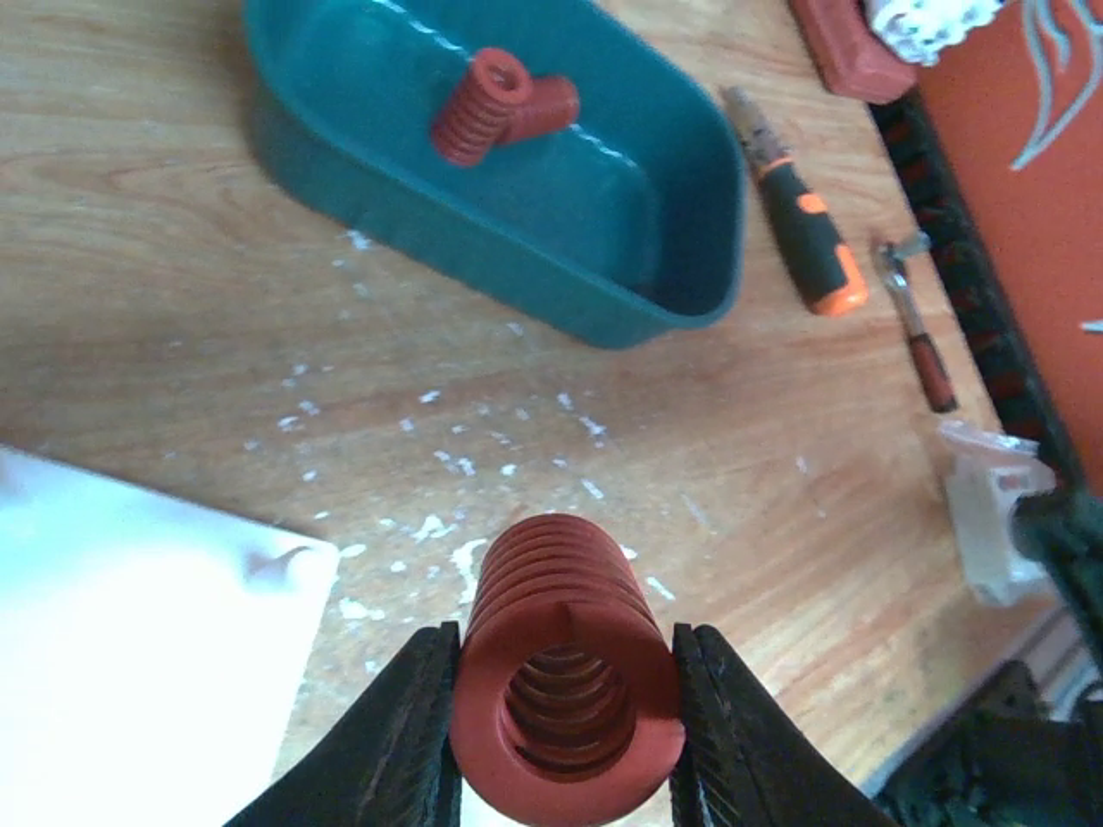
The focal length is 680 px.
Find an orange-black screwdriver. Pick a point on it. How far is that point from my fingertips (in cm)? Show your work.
Where the fingertips would meet: pixel (568, 657), depth ≈ 9.5 cm
Orange-black screwdriver: pixel (821, 262), depth ≈ 46.4 cm
Ahead = object depth − fingertip depth = 46.4 − 9.5 = 36.9 cm
Right of the fingertips ≈ 17.8 cm
Down from the fingertips ≈ -14.4 cm
Distance = √(ahead² + right² + down²) = √(36.9² + 17.8² + (-14.4)²) = 43.4 cm
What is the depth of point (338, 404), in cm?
27.9
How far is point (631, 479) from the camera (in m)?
0.353
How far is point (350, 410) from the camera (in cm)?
28.1
